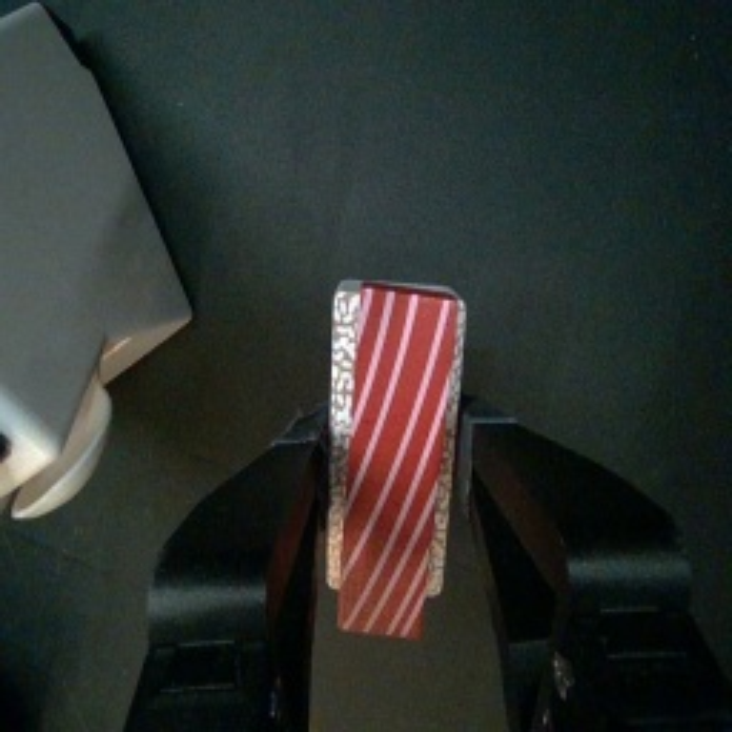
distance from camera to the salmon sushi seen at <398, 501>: 123 millimeters
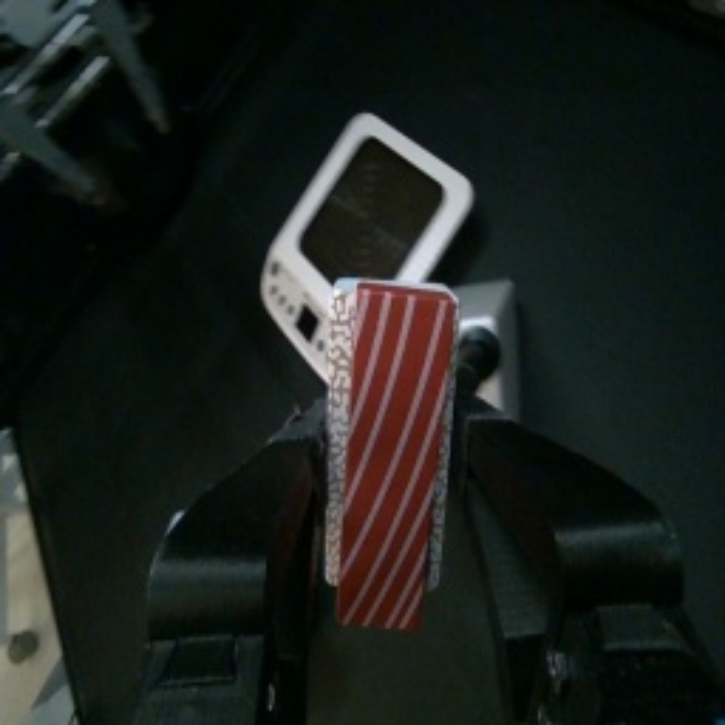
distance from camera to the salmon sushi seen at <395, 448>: 116 millimeters
